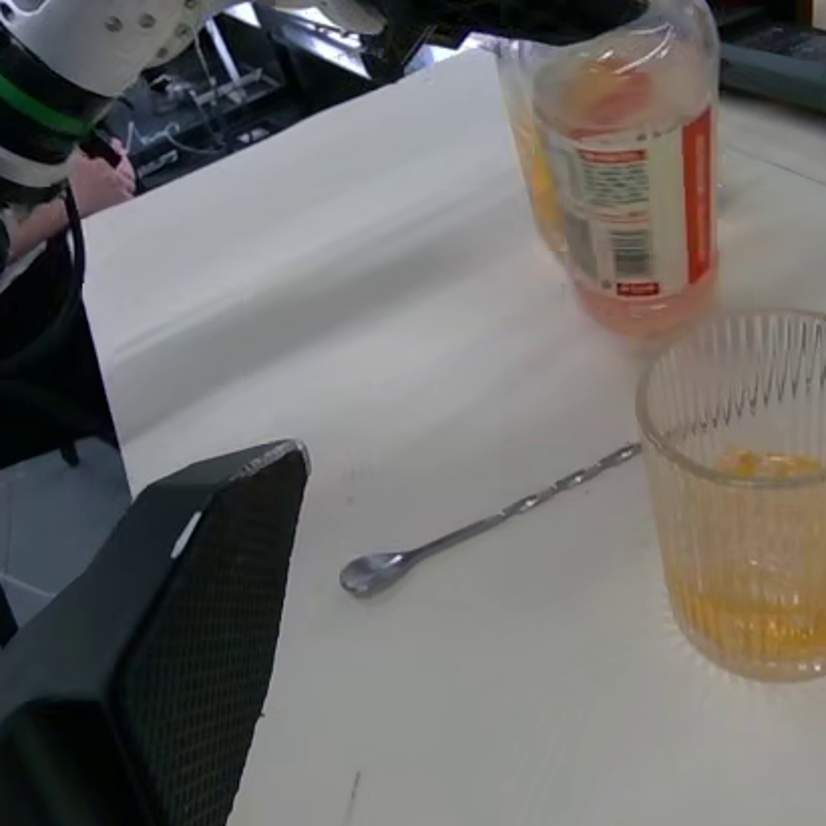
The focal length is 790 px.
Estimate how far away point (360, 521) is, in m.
0.328
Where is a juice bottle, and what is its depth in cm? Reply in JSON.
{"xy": [628, 101], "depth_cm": 29.2}
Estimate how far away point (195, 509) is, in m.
0.071
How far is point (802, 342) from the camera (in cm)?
22.5
